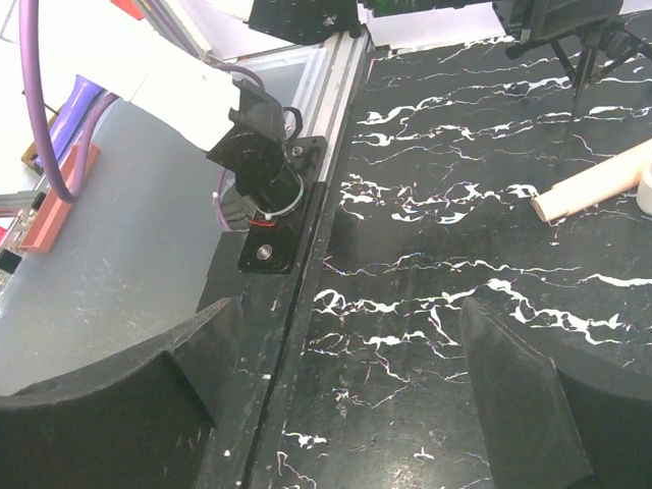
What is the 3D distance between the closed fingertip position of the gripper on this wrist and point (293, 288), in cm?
33.9

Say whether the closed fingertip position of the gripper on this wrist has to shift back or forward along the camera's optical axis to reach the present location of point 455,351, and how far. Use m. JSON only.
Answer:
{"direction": "forward", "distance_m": 0.230}

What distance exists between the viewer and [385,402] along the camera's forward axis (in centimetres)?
38.1

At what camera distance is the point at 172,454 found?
95 millimetres

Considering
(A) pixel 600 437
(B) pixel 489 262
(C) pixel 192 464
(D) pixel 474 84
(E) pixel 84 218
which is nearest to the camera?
(A) pixel 600 437

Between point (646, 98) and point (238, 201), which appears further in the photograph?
point (238, 201)

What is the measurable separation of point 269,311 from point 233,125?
0.196m

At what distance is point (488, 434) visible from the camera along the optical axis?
0.377 ft

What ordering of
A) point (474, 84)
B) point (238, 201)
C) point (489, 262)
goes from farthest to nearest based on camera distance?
point (238, 201)
point (474, 84)
point (489, 262)

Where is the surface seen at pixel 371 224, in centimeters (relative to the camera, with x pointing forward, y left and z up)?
(48.5, -5.1, 2.2)

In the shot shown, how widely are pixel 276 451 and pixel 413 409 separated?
13.2 centimetres

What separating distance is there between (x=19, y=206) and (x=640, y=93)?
90.7cm

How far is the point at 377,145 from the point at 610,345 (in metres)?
0.334

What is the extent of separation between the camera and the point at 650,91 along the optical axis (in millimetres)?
429

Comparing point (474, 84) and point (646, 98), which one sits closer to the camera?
point (646, 98)

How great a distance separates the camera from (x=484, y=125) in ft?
1.615

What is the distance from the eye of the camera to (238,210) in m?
0.580

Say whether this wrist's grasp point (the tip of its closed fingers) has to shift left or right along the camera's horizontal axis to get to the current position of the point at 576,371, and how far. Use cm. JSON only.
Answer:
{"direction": "right", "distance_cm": 3.8}

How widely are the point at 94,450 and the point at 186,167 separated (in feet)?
2.117

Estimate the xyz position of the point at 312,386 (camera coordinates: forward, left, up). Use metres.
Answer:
(0.417, 0.012, -0.134)

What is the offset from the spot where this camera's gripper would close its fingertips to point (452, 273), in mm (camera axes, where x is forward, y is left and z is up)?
(268, -114, -7)

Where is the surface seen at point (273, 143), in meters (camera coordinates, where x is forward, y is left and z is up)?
(0.435, 0.050, 0.099)

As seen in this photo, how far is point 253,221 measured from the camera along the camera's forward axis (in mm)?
545

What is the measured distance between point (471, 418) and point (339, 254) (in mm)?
213

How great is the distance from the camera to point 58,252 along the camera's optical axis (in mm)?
694

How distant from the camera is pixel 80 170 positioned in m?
0.754
